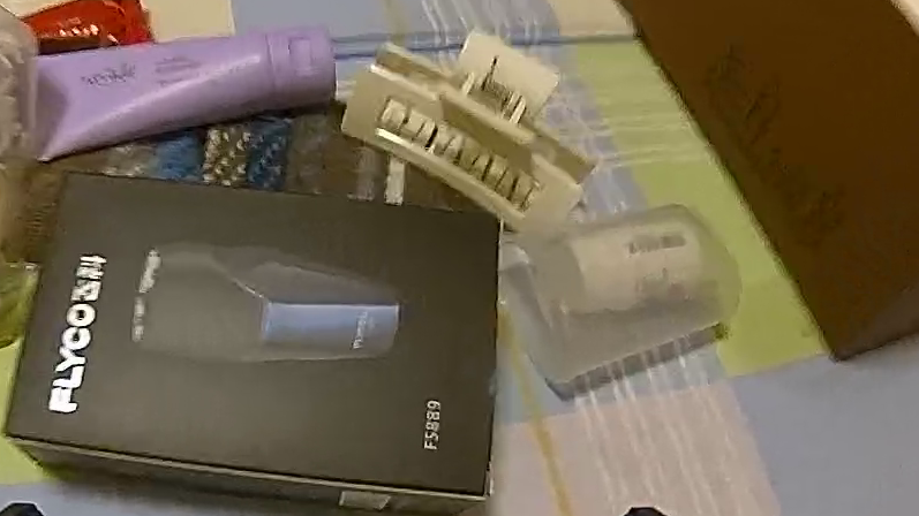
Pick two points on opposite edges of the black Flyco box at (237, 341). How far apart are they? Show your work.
Physical size ≈ 12.1 cm
Opposite edges: (32, 321), (494, 368)
Size in the image = √((494 - 32)² + (368 - 321)²) = 464 px
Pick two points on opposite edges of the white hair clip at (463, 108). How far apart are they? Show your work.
Physical size ≈ 8.4 cm
Opposite edges: (376, 60), (586, 178)
Size in the image = √((586 - 376)² + (178 - 60)²) = 241 px
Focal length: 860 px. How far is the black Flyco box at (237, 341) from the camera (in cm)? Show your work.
Depth = focal length · physical size / size in the image = 860 · 12.1 / 464 = 22.4 cm
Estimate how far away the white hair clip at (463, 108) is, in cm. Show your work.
Depth = focal length · physical size / size in the image = 860 · 8.4 / 241 = 30.0 cm
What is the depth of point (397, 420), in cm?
21.1
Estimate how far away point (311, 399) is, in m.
0.212
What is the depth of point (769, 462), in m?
0.257
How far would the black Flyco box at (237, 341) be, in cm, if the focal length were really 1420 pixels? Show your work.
Depth = focal length · physical size / size in the image = 1420 · 12.1 / 464 = 37.0 cm
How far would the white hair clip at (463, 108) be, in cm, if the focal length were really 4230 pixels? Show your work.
Depth = focal length · physical size / size in the image = 4230 · 8.4 / 241 = 147.4 cm
